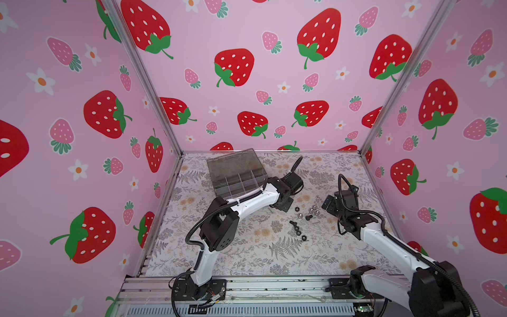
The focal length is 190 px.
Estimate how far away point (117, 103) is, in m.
0.747
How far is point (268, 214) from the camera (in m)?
0.965
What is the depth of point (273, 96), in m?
0.990
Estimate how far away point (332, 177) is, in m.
1.107
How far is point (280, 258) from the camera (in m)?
0.831
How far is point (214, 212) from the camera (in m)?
0.524
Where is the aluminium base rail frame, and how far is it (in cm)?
(148, 296), 74.1 cm
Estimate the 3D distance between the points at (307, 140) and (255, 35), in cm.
63.4
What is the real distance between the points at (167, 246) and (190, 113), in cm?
68.7
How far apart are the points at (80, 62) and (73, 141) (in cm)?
24.6
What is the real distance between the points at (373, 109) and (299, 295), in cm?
99.0
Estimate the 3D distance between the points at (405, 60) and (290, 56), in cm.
50.4
